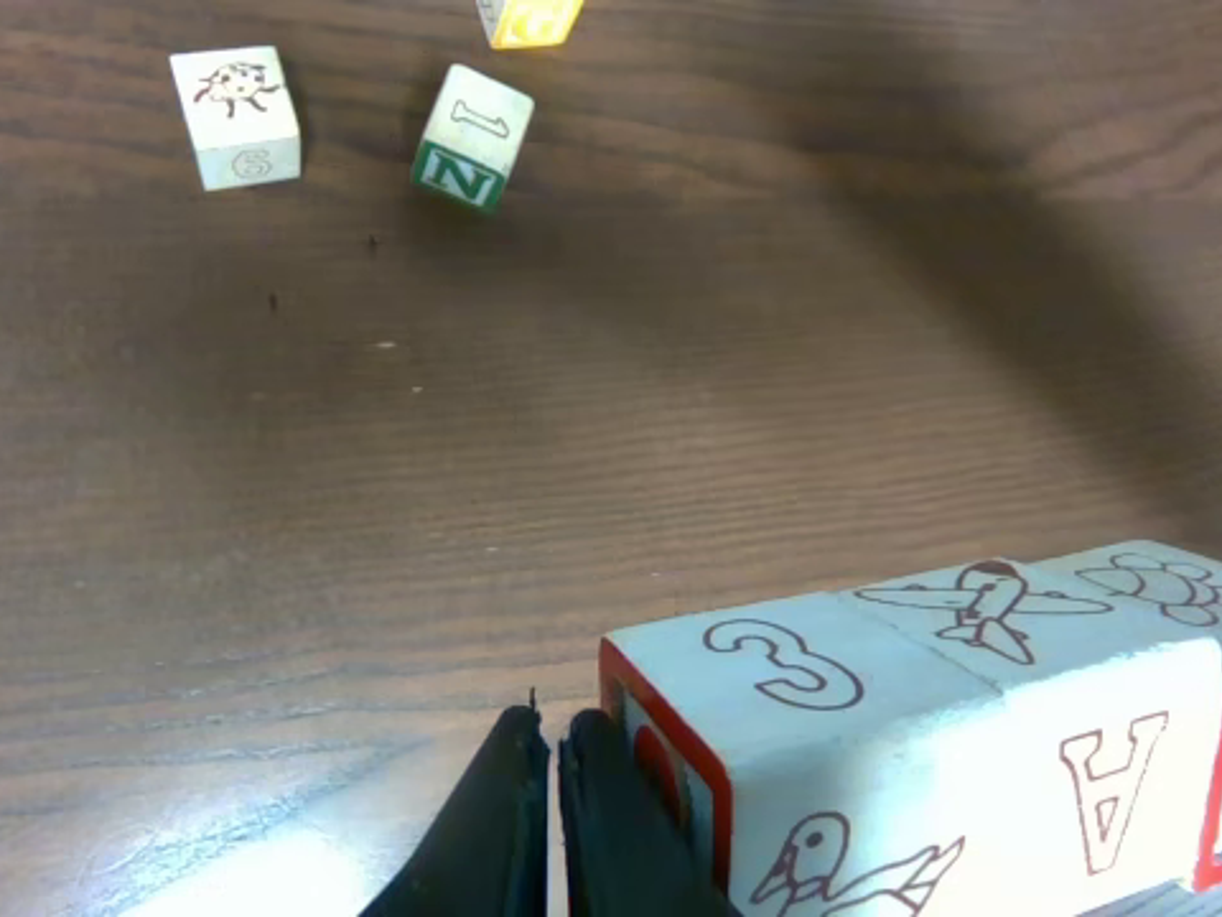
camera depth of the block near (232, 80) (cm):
24.1
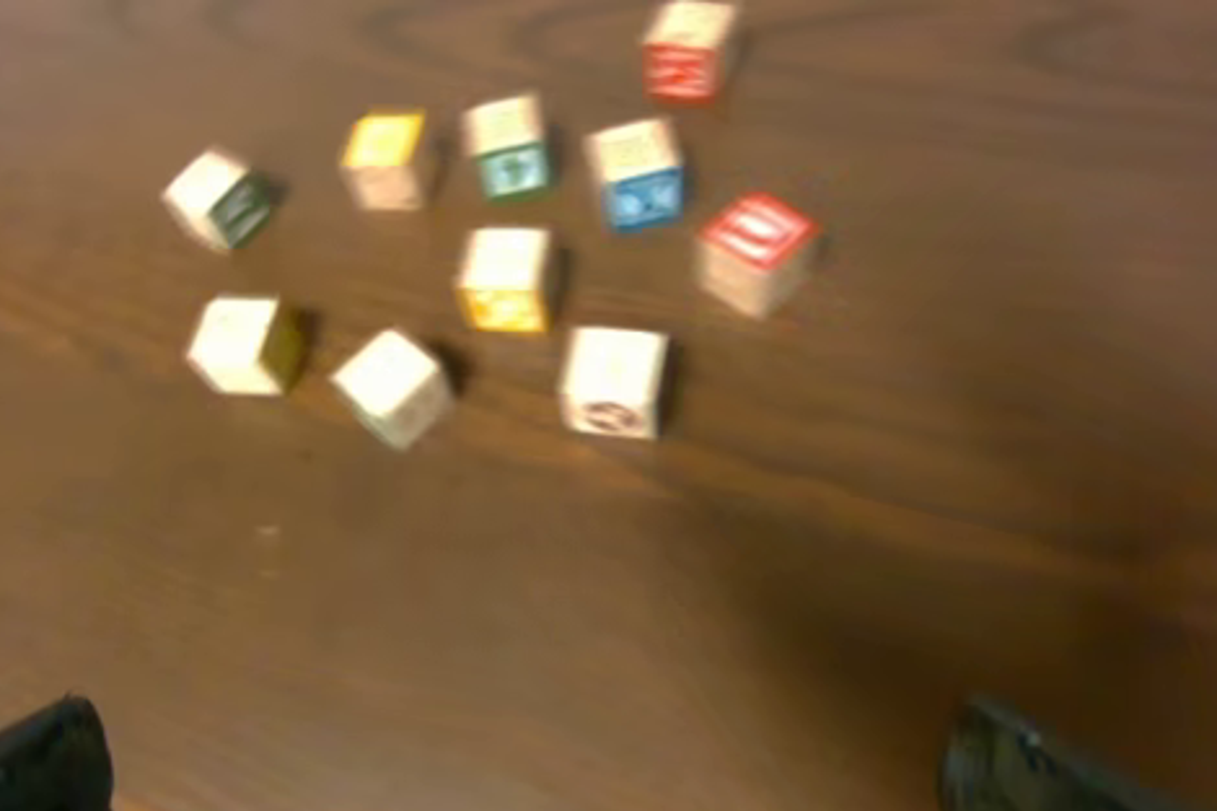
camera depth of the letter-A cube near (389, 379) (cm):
31.8
